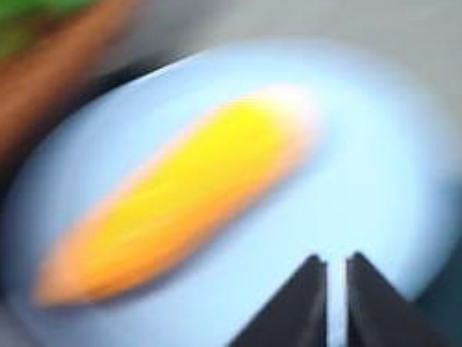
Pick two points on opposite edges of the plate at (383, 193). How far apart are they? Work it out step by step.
Actual size ~ 24.9 cm
Edge pixels: (5, 290), (443, 122)
Size in pixels = sqrt((443 - 5)**2 + (290 - 122)**2) = 469 px
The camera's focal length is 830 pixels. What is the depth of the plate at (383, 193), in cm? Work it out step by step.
Depth = focal length * actual size / size in pixels = 830 * 24.9 / 469 = 44.1 cm
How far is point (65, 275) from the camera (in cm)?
37.0
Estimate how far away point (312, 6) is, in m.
0.573
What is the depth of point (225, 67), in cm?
47.8
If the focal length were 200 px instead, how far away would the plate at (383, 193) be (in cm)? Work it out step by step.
Depth = focal length * actual size / size in pixels = 200 * 24.9 / 469 = 10.6 cm
